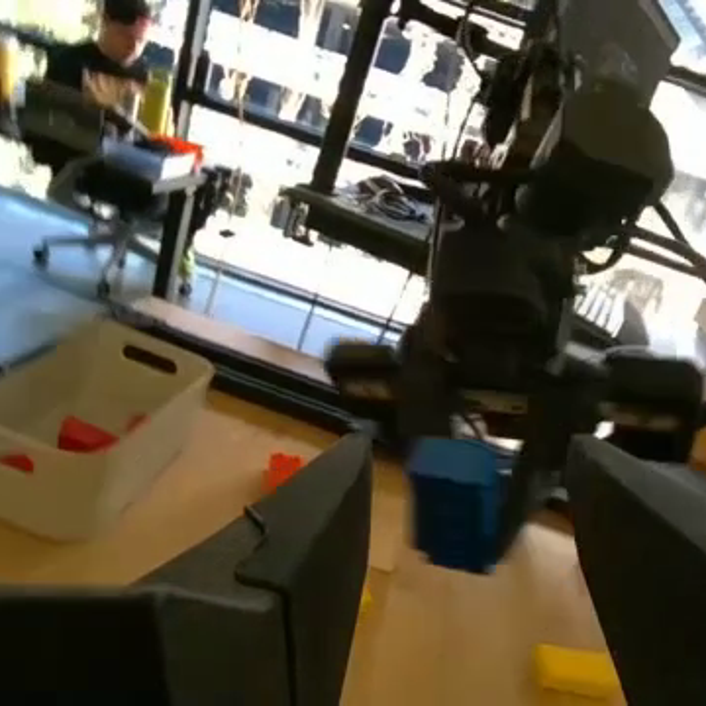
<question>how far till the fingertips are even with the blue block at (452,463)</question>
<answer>roughly 13.2 cm</answer>
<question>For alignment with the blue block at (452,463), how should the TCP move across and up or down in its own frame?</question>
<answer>0.7 cm to the right; 7.3 cm down</answer>
